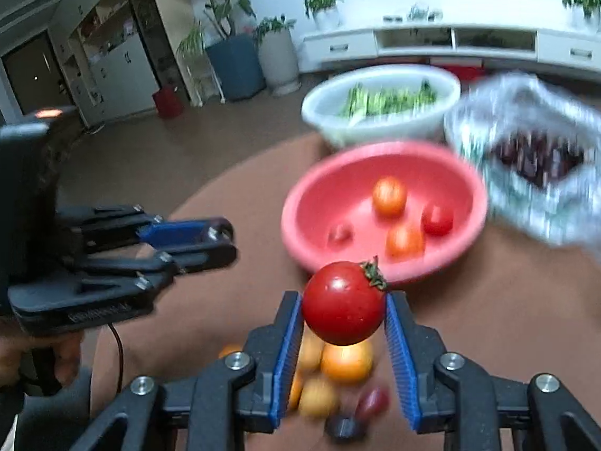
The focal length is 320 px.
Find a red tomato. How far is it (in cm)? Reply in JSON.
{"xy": [342, 305], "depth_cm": 10.6}
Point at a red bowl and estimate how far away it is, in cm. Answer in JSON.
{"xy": [334, 193], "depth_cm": 36.5}
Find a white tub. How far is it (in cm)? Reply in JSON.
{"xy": [321, 105], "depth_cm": 49.6}
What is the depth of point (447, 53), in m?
1.683
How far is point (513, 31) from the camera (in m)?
1.527
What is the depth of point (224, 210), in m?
0.443
